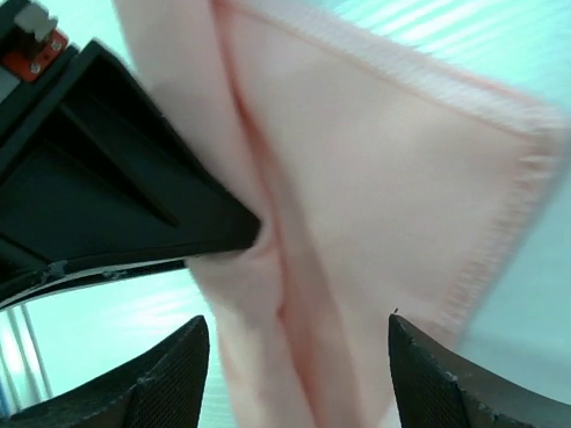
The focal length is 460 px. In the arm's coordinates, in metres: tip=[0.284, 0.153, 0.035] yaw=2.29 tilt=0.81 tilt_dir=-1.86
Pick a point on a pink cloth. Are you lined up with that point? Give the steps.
Pink cloth: at (392, 172)
Where the gripper would land if it went straight down: (334, 306)
Error right in the picture: about 0.022 m
Error up in the picture: about 0.051 m
Picture right, in the arm's axes = (cos(yaw), sin(yaw)) = (cos(2.29), sin(2.29)) = (-0.659, 0.752)
Picture up, in the arm's axes = (-sin(yaw), cos(yaw)) = (-0.752, -0.659)
Move = error right * picture right + error up * picture up = 0.022 * (-0.659, 0.752) + 0.051 * (-0.752, -0.659) = (-0.053, -0.017) m
Target = tip + move = (0.284, 0.153) + (-0.053, -0.017) = (0.231, 0.136) m
Length of the move = sqrt((-0.053)^2 + (-0.017)^2) = 0.056 m
Lined up (within 0.02 m)? 0.056 >= 0.02, so no
